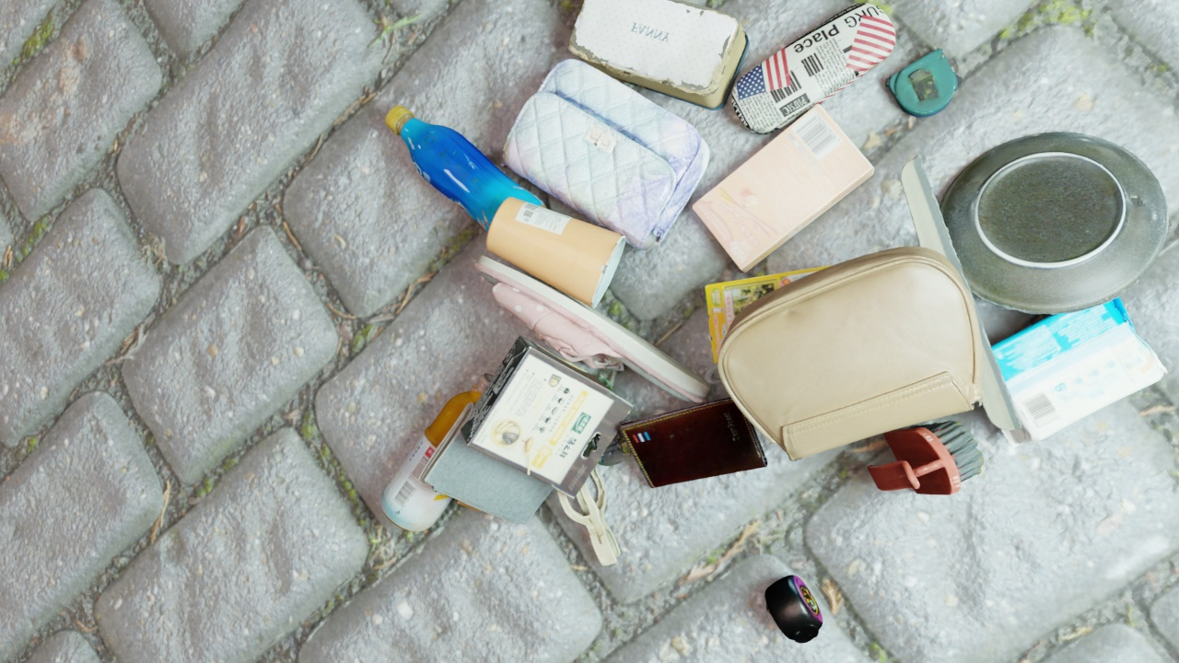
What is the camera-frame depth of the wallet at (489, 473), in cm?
88.3
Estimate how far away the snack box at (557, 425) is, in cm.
83.0
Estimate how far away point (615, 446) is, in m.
0.86
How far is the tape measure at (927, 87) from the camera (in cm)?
79.1
